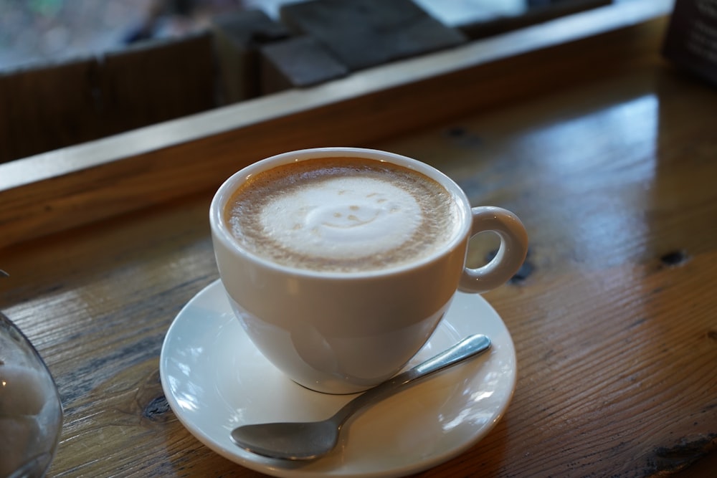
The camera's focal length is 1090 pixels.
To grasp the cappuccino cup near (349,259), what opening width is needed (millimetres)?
95mm
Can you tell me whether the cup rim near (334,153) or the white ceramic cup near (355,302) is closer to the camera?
the white ceramic cup
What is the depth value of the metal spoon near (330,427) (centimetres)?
42cm
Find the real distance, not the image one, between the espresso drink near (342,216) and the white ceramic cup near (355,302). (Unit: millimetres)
49mm
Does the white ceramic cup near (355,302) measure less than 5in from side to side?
yes
